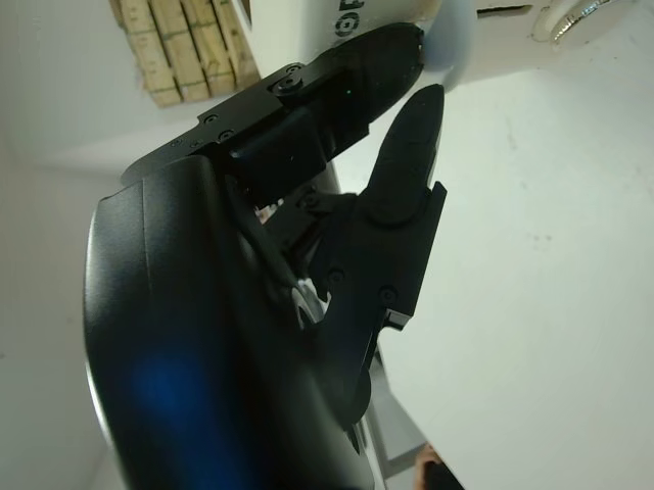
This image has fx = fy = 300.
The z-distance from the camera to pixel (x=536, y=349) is 25.0 cm.
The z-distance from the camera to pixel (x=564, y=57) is 16.4 cm.
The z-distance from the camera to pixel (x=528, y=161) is 20.6 cm.
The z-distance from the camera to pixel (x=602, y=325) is 19.1 cm.
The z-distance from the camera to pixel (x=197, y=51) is 181.0 cm.
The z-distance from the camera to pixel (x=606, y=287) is 18.2 cm.
